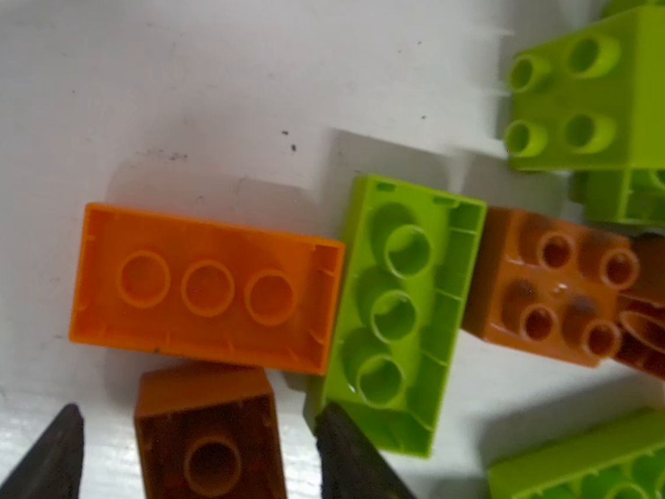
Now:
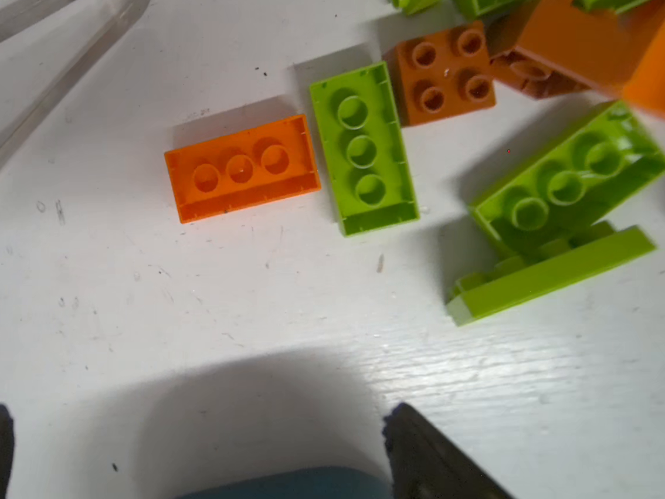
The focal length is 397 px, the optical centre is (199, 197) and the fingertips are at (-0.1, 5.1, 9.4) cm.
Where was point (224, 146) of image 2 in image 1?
[194, 238]
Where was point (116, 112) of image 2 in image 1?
[28, 82]
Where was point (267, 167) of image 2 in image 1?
[251, 300]
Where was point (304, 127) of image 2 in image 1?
[334, 264]
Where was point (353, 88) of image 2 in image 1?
[417, 213]
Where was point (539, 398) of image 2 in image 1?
out of view
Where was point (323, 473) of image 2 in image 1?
out of view
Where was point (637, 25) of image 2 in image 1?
out of view
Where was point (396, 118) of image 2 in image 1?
[461, 298]
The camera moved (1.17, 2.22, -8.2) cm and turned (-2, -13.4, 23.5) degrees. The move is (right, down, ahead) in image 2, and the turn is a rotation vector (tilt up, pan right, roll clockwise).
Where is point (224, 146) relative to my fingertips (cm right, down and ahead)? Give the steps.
In image 1: (194, 238)
Lens distortion: small
Corrected for the turn = (194, 238) rotated by (2, 13.4, -23.5) degrees = (300, 205)
Parallax in x = 300 − 224 = 76 px
Pixels from centre = 300 − 199 = 101 px
Depth = (focal length × move right − pixels from centre × move ahead) / parallax = (397 × 1.17 − 101 × (-8.2)) / 76 = (464.49 − (-828.2)) / 76 = 1292.69 / 76 = 17.0 cm
Right of the camera ≈ 1.1 cm
Down from the camera ≈ -2.0 cm
From the fingertips = (right, down, depth) − fingertips = (1.1, -2.0, 17.0) − (-0.1, 5.1, 9.4) = (1.2, -7.1, 7.6) cm
Would closing now pinch that exact spot? no
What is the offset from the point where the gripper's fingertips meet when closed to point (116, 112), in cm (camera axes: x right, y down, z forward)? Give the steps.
In image 1: (28, 82)
Lens distortion: small
Corrected for the turn = (28, 82) rotated by (2, 13.4, -23.5) degrees = (95, 131)
Parallax in x = 95 − 116 = -21 px
Pixels from centre = 95 − 199 = -104 px
Depth = (focal length × move right − pixels from centre × move ahead) / parallax = (397 × 1.17 − (-104) × (-8.2)) / (-21) = (464.49 − 852.8) / (-21) = -388.31 / (-21) = 18.5 cm
Right of the camera ≈ -3.9 cm
Down from the camera ≈ -3.7 cm
From the fingertips = (right, down, depth) − fingertips = (-3.9, -3.7, 18.5) − (-0.1, 5.1, 9.4) = (-3.8, -8.8, 9.1) cm
Would closing now pinch that exact spot? no
